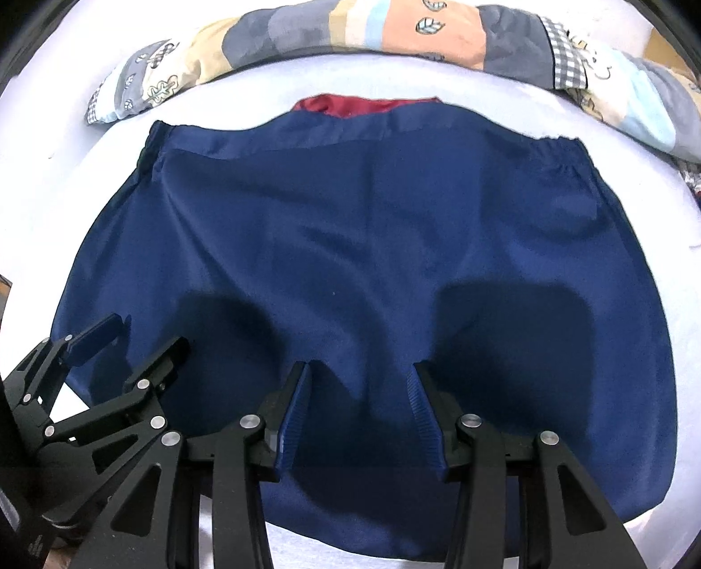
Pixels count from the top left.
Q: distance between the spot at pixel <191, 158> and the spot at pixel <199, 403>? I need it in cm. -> Just about 22.9 cm.
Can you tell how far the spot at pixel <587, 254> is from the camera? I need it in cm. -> I'd say 12.6 cm.
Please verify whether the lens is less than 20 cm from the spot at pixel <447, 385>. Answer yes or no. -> Yes.
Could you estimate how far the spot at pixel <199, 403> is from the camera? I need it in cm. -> I'd estimate 12.5 cm.
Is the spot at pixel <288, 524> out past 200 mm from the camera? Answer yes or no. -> No.
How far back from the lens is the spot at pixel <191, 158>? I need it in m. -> 0.221 m from the camera.
